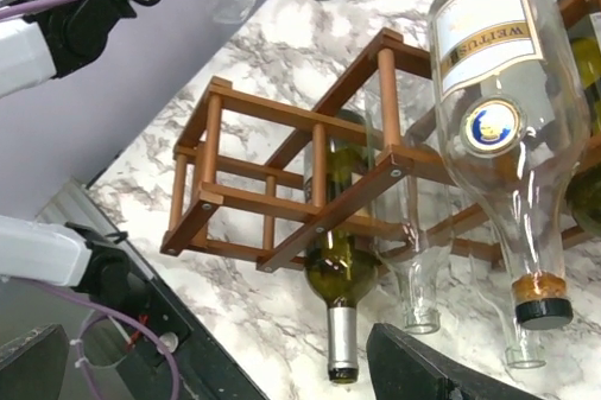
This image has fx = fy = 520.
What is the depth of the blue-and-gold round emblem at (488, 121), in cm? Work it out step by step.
Physical size ≈ 3.2 cm
Edge pixels: (475, 108), (511, 144)
Size in pixels = √((511 − 475)² + (144 − 108)²) = 51 px
Depth = focal length × physical size ÷ size in pixels = 520 × 3.2 ÷ 51 = 32.6 cm
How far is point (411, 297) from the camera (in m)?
0.414
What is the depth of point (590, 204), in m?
0.372
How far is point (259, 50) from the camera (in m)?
0.807
